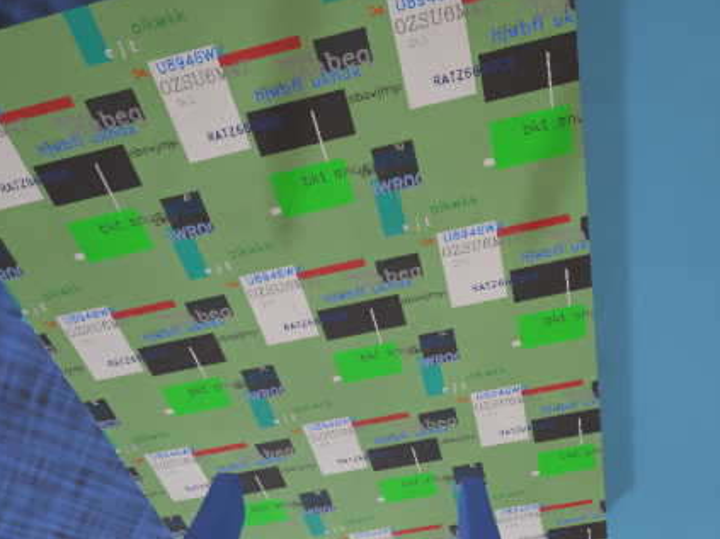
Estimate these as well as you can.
<question>Depth estimate for the book at [308, 249], please.</question>
<answer>14.7 centimetres</answer>
<question>How far away from the viewer does the spot at pixel [618, 121] sit?</question>
<answer>15.0 centimetres</answer>
<question>Work out which of the spot at pixel [281, 118] and the spot at pixel [324, 332] is closer to the camera.</question>
<answer>the spot at pixel [281, 118]</answer>
<question>Please tell me whether the spot at pixel [213, 369] or the spot at pixel [249, 16] is farther from the camera.</question>
<answer>the spot at pixel [213, 369]</answer>
<question>what depth is the spot at pixel [142, 39] at</question>
<answer>12.8 centimetres</answer>
<question>How far would I have to move to get from the book at [308, 249] to the spot at pixel [484, 383] in a straight line?</question>
<answer>6.5 centimetres</answer>
